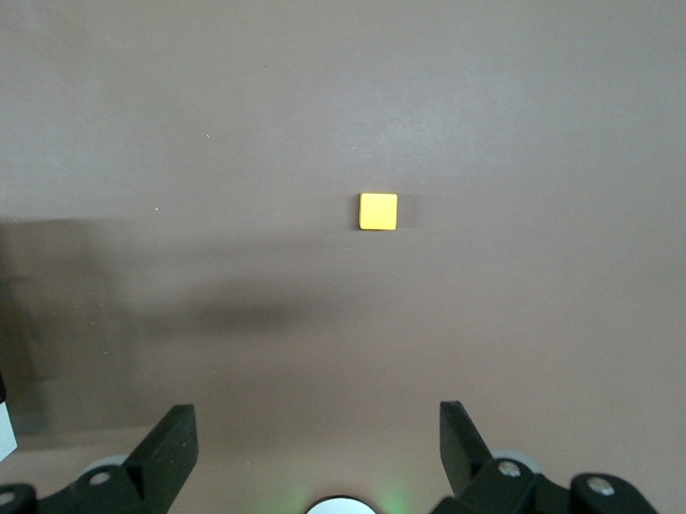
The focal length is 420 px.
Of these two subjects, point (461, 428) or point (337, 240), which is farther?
point (337, 240)

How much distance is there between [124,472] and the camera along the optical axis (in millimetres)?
109

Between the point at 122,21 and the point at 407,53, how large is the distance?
1.335ft

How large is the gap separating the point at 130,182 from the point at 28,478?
1.821 ft

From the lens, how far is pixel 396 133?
0.610 meters

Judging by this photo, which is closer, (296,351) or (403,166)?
(403,166)

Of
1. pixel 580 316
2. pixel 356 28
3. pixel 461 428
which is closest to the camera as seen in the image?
pixel 461 428

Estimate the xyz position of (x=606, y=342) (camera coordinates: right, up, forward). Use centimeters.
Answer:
(42.3, -13.6, 66.8)

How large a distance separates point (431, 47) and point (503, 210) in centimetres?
26.0

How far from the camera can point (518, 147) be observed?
2.008 feet

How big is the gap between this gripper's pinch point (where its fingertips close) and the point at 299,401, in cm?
56.0

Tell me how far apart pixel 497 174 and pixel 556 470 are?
0.523 meters

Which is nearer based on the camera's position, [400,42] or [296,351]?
[400,42]

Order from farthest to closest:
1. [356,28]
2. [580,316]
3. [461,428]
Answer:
[580,316] → [356,28] → [461,428]

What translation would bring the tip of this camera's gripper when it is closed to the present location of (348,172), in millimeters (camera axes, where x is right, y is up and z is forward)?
(16, 188, 458)

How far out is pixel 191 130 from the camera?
24.02 inches

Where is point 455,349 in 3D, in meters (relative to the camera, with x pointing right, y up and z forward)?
(0.177, -0.148, 0.672)

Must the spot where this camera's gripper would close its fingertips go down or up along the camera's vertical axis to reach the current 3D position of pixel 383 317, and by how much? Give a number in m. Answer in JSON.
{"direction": "down", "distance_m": 0.034}

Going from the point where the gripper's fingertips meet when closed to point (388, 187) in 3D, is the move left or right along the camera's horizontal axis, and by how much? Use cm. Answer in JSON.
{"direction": "right", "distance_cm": 7.5}

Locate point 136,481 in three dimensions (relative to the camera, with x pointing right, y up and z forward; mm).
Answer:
(-57, -61, 112)

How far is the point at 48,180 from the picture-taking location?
0.624 meters

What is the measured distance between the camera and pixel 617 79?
59.2cm

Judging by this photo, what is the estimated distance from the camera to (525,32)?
58.1 cm

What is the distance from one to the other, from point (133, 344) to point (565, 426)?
73.4cm

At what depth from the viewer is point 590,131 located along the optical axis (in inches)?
23.88

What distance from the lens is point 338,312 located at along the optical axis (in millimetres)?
662

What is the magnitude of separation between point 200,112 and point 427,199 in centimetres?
35.9
